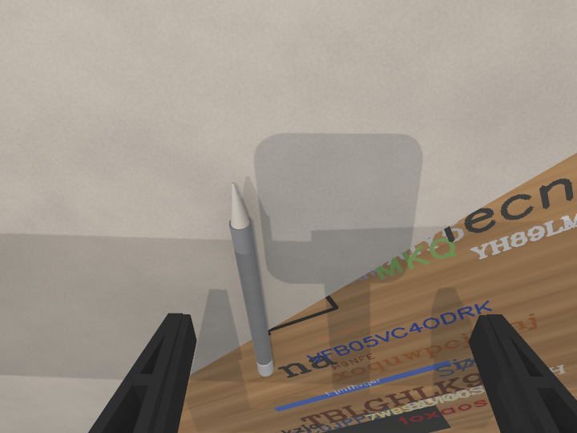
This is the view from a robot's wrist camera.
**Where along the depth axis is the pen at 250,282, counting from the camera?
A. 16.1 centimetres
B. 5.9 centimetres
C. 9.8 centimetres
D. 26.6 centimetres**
A.

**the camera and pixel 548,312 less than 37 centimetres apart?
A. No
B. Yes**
B.

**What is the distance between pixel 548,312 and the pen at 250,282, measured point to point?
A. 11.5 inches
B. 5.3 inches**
B.

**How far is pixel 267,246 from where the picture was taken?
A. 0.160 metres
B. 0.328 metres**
A.

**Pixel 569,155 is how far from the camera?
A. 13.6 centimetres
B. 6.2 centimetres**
A.

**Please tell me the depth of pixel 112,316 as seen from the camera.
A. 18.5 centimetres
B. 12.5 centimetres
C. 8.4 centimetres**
A.

